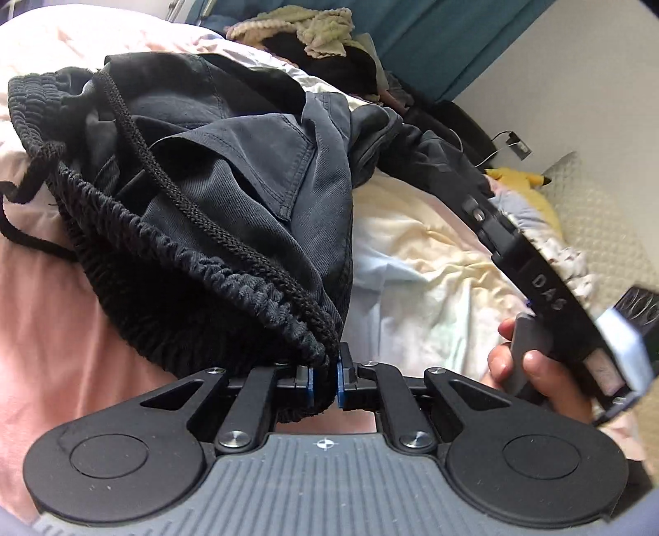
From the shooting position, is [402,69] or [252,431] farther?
[402,69]

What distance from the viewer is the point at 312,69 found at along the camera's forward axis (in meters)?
1.025

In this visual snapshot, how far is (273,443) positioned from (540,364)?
20.5 cm

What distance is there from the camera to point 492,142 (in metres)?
1.448

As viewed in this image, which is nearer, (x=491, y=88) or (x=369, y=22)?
(x=369, y=22)

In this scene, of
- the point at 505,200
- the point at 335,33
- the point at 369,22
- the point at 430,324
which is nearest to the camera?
the point at 430,324

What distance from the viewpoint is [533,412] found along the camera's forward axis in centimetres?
6.5

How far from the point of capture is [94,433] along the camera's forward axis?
53 mm

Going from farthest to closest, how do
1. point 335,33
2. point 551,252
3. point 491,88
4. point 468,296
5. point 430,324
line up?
point 491,88
point 335,33
point 551,252
point 468,296
point 430,324

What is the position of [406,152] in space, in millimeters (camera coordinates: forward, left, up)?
(545, -155, 239)

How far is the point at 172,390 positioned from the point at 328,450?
0.053 m

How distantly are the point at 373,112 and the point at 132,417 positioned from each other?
18.30 inches

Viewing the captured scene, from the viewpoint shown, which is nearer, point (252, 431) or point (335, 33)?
point (252, 431)

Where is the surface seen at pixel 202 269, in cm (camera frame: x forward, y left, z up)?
(11.5, 4.9, 0.3)

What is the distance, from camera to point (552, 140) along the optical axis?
3.955 feet

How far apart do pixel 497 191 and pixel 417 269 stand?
2.569ft

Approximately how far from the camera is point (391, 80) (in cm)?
141.8

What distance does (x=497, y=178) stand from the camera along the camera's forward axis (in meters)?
1.025

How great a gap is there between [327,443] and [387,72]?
1.817 m

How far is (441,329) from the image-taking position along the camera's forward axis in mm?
323

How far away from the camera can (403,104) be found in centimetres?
140.6

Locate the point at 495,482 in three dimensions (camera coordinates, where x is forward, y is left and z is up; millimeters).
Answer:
(45, -34, -40)

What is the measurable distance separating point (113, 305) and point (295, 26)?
1.388m
